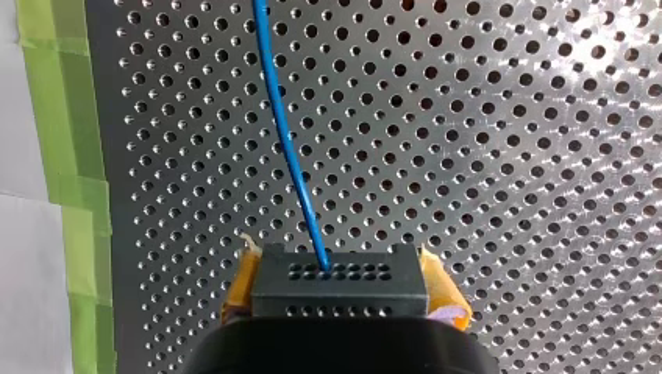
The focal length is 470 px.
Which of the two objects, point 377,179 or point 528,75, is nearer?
point 528,75

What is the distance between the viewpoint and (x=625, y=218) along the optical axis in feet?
1.077

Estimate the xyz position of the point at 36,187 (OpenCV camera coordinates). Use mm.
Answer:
(-233, -10, 372)

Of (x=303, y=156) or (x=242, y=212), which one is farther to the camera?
(x=242, y=212)

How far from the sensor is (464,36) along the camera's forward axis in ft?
0.986

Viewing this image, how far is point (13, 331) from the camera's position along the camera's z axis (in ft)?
1.431

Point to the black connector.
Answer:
[339, 284]

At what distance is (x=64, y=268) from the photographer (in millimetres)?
397

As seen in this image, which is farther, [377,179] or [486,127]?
[377,179]

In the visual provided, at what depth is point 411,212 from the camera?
13.81 inches

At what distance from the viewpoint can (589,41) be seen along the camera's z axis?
0.955 ft

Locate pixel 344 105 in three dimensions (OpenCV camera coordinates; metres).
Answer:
(0.008, -0.065, 0.321)

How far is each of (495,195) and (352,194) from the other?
0.336 ft

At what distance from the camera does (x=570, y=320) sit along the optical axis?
36.2 cm

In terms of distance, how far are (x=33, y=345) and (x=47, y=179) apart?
6.88 inches

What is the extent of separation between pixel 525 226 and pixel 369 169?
121 mm

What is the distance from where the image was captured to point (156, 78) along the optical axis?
0.329m

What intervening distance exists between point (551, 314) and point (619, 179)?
112 mm
